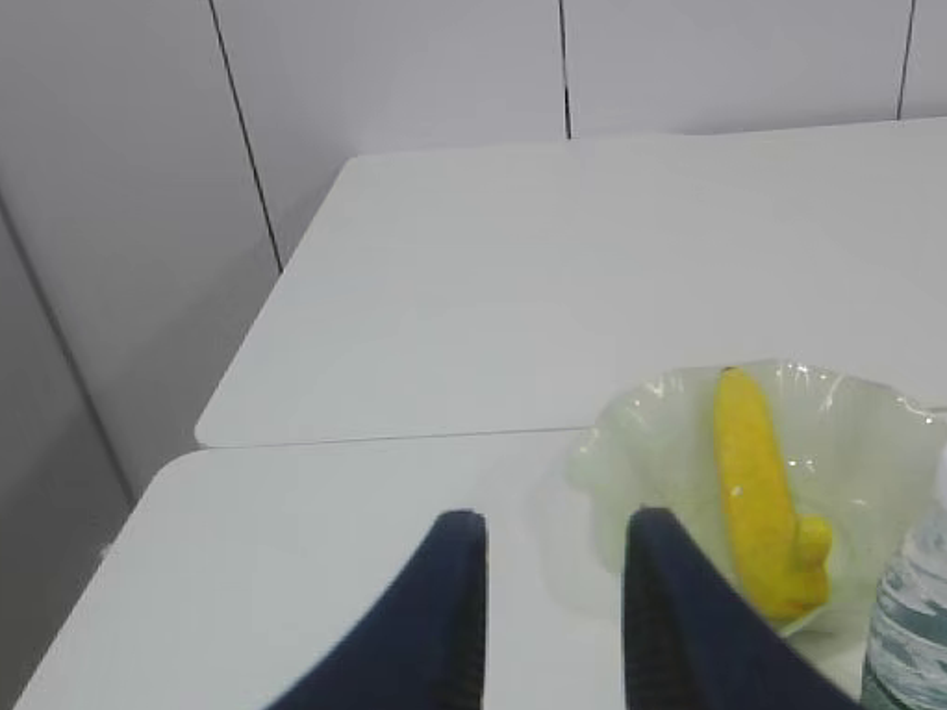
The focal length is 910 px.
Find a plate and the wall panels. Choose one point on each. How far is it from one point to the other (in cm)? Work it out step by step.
Plate: at (638, 449), depth: about 55.3 cm
Wall panels: at (406, 49), depth: about 108.8 cm
Gap across the image: about 46.5 cm
Depth gap = 108.8 - 55.3 = 53.5 cm
Total distance = sqrt(gap across the image^2 + depth gap^2) = sqrt(46.5^2 + 53.5^2) = 70.9 cm
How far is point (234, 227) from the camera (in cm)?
121.3
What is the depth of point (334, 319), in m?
0.79
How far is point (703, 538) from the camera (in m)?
0.53
